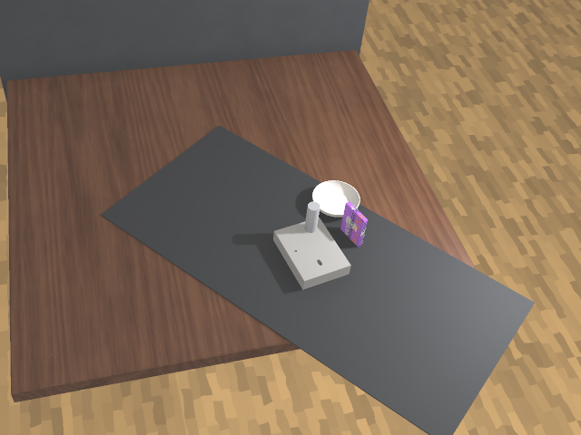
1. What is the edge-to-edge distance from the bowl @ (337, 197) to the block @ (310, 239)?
1.7 centimetres
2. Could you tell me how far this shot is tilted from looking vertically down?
43°
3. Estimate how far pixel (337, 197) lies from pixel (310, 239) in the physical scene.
13.0 centimetres
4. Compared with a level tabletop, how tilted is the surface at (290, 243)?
0°
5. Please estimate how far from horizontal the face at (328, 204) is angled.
0°
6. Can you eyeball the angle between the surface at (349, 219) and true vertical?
0°
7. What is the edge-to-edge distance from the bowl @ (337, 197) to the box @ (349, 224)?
1.0 centimetres
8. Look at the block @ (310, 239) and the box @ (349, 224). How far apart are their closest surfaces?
3.3 centimetres
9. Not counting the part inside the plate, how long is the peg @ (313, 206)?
5.4 centimetres
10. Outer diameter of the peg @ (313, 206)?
2.0 centimetres
